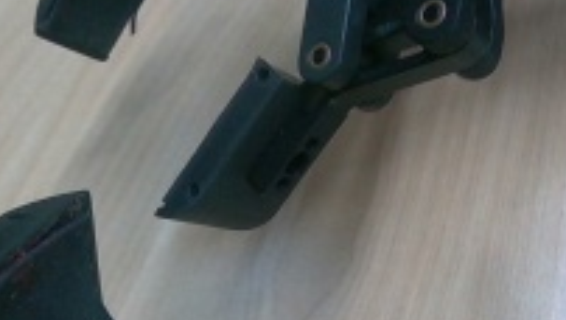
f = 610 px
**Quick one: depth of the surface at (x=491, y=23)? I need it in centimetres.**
11.5 centimetres.

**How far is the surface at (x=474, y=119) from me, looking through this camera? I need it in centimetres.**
21.3 centimetres.

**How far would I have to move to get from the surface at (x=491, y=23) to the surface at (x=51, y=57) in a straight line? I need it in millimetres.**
218 millimetres.

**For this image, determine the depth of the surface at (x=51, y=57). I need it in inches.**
11.0 inches.

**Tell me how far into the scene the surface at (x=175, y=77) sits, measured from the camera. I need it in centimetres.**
25.5 centimetres.

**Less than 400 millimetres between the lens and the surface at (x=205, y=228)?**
Yes.

